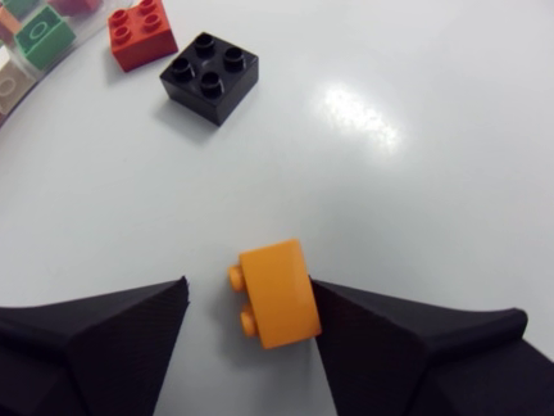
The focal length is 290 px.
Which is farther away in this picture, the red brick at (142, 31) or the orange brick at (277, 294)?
The red brick.
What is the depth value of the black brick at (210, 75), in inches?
~4.3 inches.
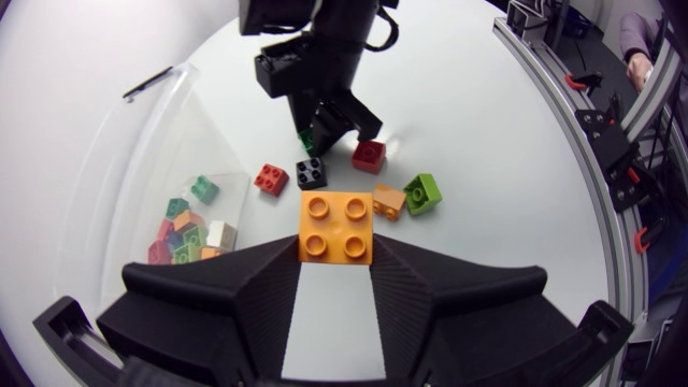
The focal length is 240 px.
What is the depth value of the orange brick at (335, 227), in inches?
~3.8 inches.
